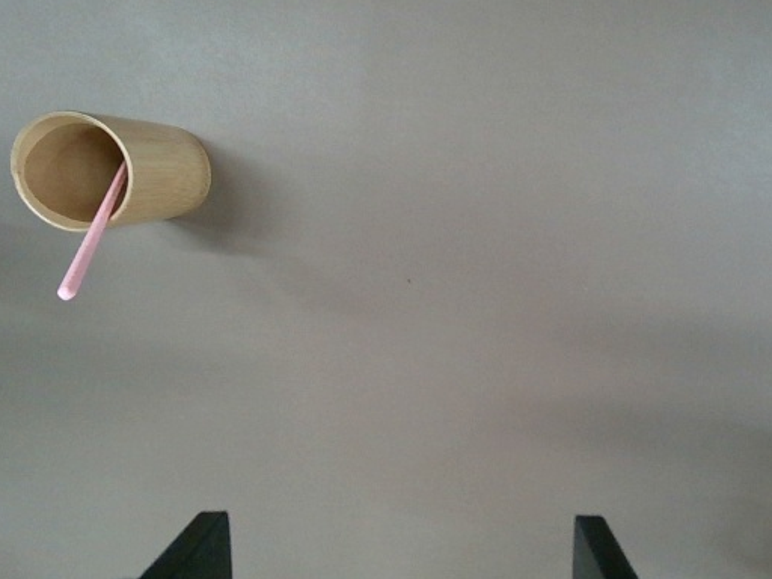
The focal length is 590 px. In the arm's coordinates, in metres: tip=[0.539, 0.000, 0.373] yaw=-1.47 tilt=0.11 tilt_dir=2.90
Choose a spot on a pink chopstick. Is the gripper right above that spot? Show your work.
Pink chopstick: at (73, 279)
Going straight down, the gripper lands at: (446, 291)
Offset right in the image ~ -0.208 m
Offset up in the image ~ 0.044 m
Image right, in the arm's axes = (cos(yaw), sin(yaw)) = (cos(-1.47), sin(-1.47)) = (0.101, -0.995)
Image up, in the arm's axes = (-sin(yaw), cos(yaw)) = (0.995, 0.101)
Move = offset right * image right + offset up * image up = -0.208 * (0.101, -0.995) + 0.044 * (0.995, 0.101) = (0.023, 0.211) m
New position = tip + move = (0.539, 0.000) + (0.023, 0.211) = (0.562, 0.211) m
Length of the move = sqrt(0.023**2 + 0.211**2) = 0.212 m
Lined up (within 0.02 m)? 0.212 >= 0.02, so no
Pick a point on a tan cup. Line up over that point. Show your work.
Tan cup: at (67, 154)
Going straight down, the gripper lands at: (446, 291)
Offset right in the image ~ -0.276 m
Offset up in the image ~ 0.119 m
Image right, in the arm's axes = (cos(yaw), sin(yaw)) = (cos(-1.47), sin(-1.47)) = (0.101, -0.995)
Image up, in the arm's axes = (-sin(yaw), cos(yaw)) = (0.995, 0.101)
Move = offset right * image right + offset up * image up = -0.276 * (0.101, -0.995) + 0.119 * (0.995, 0.101) = (0.091, 0.287) m
New position = tip + move = (0.539, 0.000) + (0.091, 0.287) = (0.630, 0.287) m
Length of the move = sqrt(0.091**2 + 0.287**2) = 0.301 m
Lined up before the move (within 0.02 m)? 0.301 >= 0.02, so no
